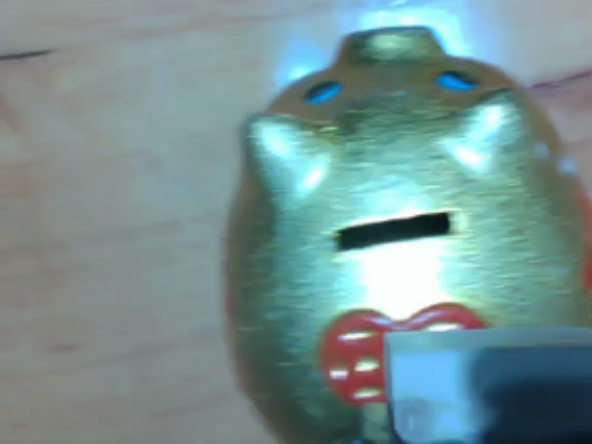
camera-to-piggy bank at column 403, row 259 distance:
10.5 inches
the piggy bank at column 403, row 259 → the point at column 115, row 59 length:
7.3 inches
the point at column 67, row 322 depth from viewpoint:
15.8 inches
